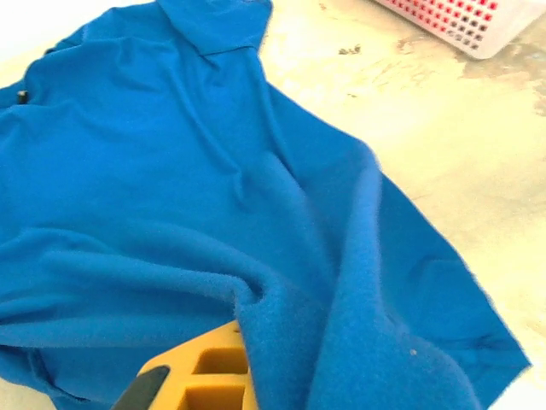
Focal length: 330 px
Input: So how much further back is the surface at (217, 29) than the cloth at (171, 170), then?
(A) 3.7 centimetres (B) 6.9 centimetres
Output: (B) 6.9 centimetres
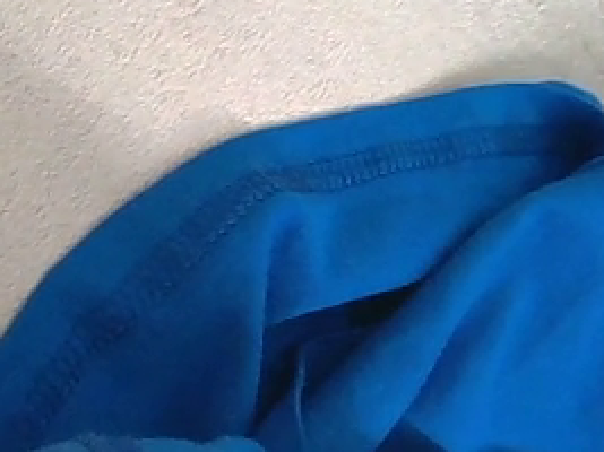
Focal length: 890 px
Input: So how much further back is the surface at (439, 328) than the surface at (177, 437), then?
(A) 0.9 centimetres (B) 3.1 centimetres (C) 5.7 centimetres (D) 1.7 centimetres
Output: (B) 3.1 centimetres
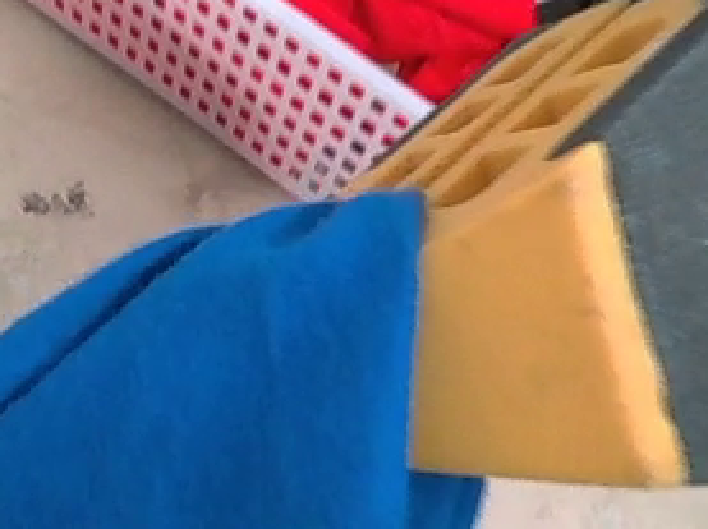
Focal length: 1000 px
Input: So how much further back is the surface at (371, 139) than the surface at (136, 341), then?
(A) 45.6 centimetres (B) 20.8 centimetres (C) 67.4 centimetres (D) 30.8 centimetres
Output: (D) 30.8 centimetres
